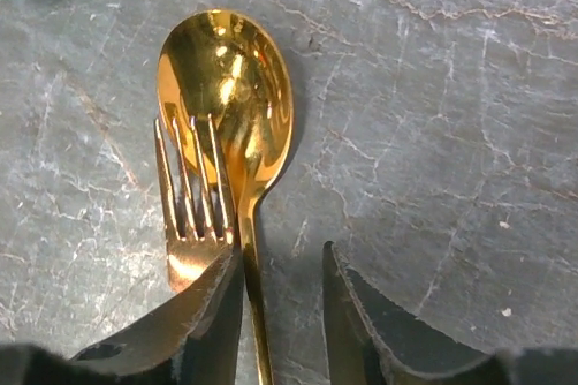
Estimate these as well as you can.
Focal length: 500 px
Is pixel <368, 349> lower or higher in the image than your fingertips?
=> In the image, pixel <368, 349> appears lower than the fingertips.
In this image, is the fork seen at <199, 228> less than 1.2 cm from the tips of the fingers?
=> No
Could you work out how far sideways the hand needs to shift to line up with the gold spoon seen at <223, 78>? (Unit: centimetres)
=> Measured sideways from the fingers, the position of the gold spoon seen at <223, 78> is 1.8 cm to the left.
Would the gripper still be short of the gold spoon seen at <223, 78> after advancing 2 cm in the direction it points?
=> Yes
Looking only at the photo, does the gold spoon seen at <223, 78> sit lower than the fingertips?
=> No.
